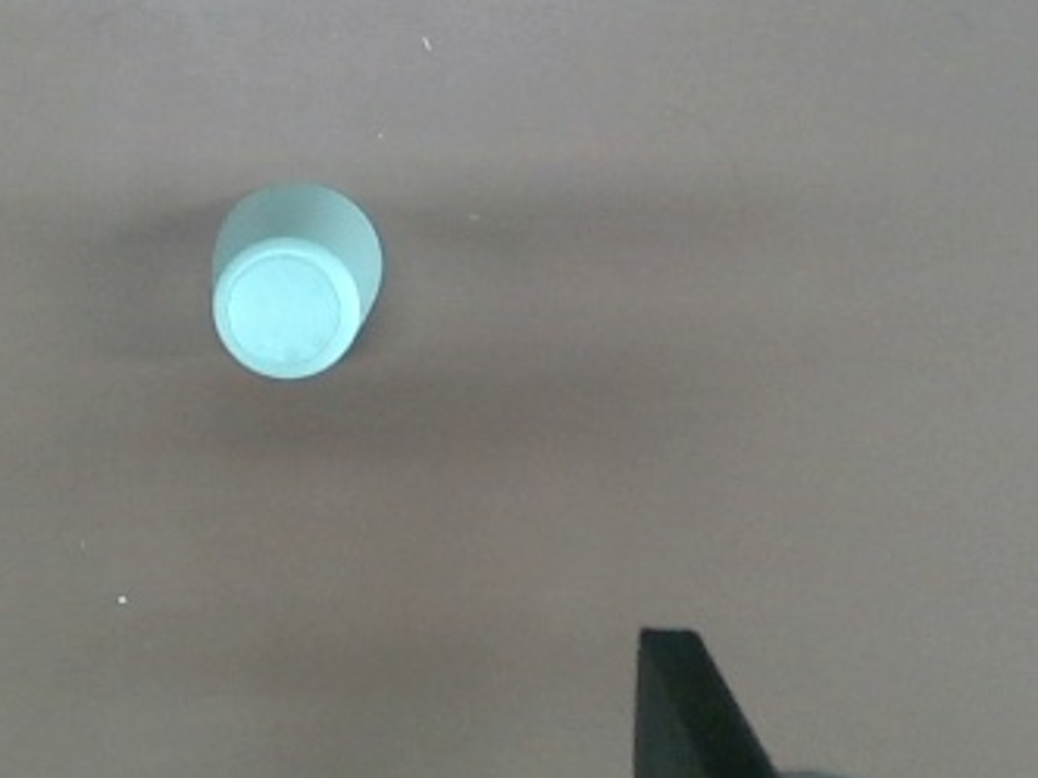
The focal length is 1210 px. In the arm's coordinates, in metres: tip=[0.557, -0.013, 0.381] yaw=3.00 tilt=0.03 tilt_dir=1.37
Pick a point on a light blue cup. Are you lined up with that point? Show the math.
Light blue cup: at (298, 260)
Going straight down, the gripper lands at: (339, 252)
Error right in the picture ≈ -0.015 m
Error up in the picture ≈ 0.000 m
Picture right, in the arm's axes = (cos(yaw), sin(yaw)) = (cos(3.00), sin(3.00)) = (-0.990, 0.141)
Picture up, in the arm's axes = (-sin(yaw), cos(yaw)) = (-0.141, -0.990)
Move = error right × picture right + error up × picture up = -0.015 × (-0.990, 0.141) + 0.000 × (-0.141, -0.990) = (0.015, -0.002) m
New position = tip + move = (0.557, -0.013) + (0.015, -0.002) = (0.572, -0.015) m
Length of the move = √(0.015² + (-0.002)²) = 0.015 m
Lined up (within 0.02 m)? 0.015 < 0.02, so yes
